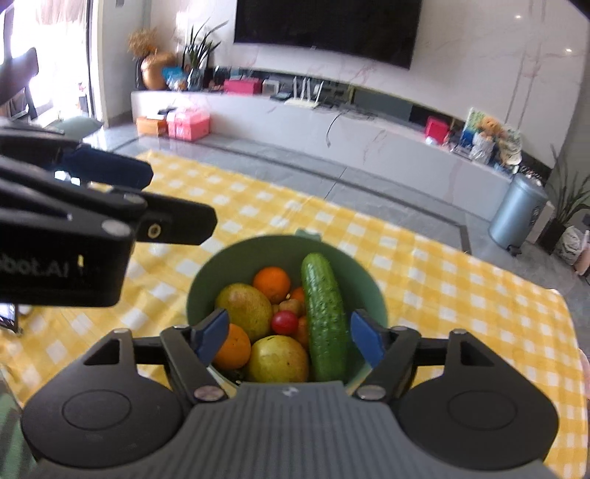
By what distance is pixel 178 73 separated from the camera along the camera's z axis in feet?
5.802

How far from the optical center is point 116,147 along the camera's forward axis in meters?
1.708

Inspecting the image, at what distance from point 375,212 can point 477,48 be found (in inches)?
49.32

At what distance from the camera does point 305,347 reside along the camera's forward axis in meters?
0.269

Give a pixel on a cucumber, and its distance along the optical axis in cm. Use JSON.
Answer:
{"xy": [325, 316], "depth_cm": 25.6}

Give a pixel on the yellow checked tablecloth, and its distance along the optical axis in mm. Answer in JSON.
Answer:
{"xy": [460, 294], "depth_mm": 390}

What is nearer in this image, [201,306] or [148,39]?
[201,306]

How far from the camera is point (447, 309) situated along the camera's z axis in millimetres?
366

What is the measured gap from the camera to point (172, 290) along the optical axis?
0.341 metres

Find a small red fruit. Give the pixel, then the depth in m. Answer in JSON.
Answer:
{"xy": [284, 322], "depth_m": 0.269}

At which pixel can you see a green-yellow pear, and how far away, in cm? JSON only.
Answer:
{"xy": [243, 306], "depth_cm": 26.6}

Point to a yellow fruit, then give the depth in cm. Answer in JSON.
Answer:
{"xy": [278, 359], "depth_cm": 23.2}

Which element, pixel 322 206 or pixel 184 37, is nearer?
pixel 322 206

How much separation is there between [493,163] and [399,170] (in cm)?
65.8

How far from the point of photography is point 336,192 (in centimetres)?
140.6

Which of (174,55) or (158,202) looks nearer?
(158,202)

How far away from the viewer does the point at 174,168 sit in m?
0.593

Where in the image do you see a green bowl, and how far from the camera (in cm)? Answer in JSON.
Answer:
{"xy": [372, 290], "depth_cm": 28.3}

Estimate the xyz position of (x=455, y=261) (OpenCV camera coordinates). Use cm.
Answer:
(30.6, 2.5, 45.0)

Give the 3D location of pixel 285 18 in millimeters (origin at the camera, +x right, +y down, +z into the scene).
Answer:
(-37, -1466, 1307)

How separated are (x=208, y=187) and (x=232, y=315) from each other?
0.356 meters

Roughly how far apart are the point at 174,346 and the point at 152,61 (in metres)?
2.455

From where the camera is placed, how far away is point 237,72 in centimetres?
179.2
